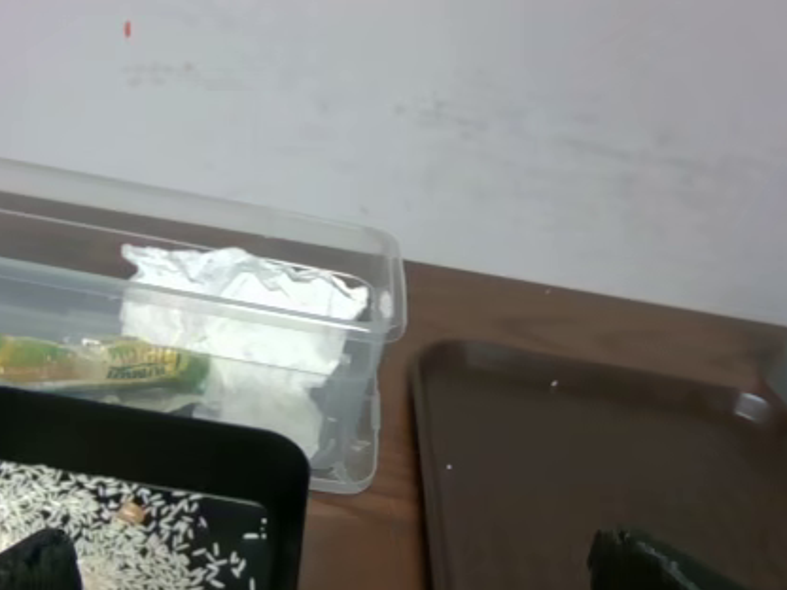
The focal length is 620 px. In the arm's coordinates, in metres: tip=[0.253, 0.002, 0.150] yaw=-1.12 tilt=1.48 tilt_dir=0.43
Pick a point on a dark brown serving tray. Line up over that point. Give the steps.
Dark brown serving tray: pixel (574, 447)
Where the gripper would land: below the image
Offset right in the image ≈ 0.192 m
Offset up in the image ≈ 0.244 m
Image right, in the arm's axes = (cos(yaw), sin(yaw)) = (cos(-1.12), sin(-1.12)) = (0.436, -0.900)
Image up, in the arm's axes = (-sin(yaw), cos(yaw)) = (0.900, 0.436)
Move = offset right × image right + offset up × image up = 0.192 × (0.436, -0.900) + 0.244 × (0.900, 0.436) = (0.303, -0.066) m
New position = tip + move = (0.253, 0.002) + (0.303, -0.066) = (0.556, -0.064) m
Length of the move = √(0.303² + (-0.066)²) = 0.310 m
Lined up before moving (within 0.02 m)? 0.310 ≥ 0.02, so no
